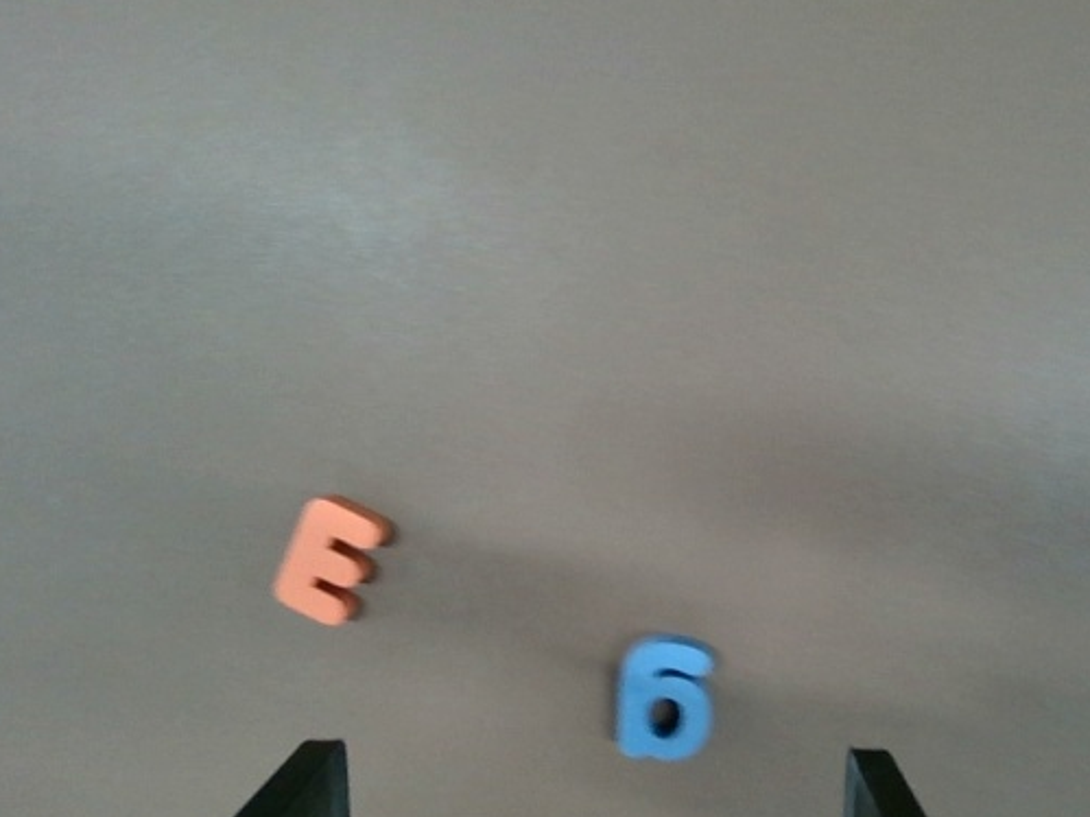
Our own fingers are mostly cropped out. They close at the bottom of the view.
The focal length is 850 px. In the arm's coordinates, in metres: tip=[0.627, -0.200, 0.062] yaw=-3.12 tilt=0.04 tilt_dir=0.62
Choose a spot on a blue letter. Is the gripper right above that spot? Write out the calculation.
Blue letter: pixel (660, 700)
Spot straight below the gripper: (620, 678)
Offset right in the image ≈ 0.011 m
Offset up in the image ≈ -0.008 m
Image right, in the arm's axes = (cos(yaw), sin(yaw)) = (cos(-3.12), sin(-3.12)) = (-1.000, -0.022)
Image up, in the arm's axes = (-sin(yaw), cos(yaw)) = (0.022, -1.000)
Move = offset right × image right + offset up × image up = 0.011 × (-1.000, -0.022) + (-0.008) × (0.022, -1.000) = (-0.011, 0.008) m
Goal = tip + move = (0.627, -0.200) + (-0.011, 0.008) = (0.616, -0.192) m
Length of the move = √((-0.011)² + 0.008²) = 0.014 m
Lined up (within 0.02 m)? 0.014 < 0.02, so yes
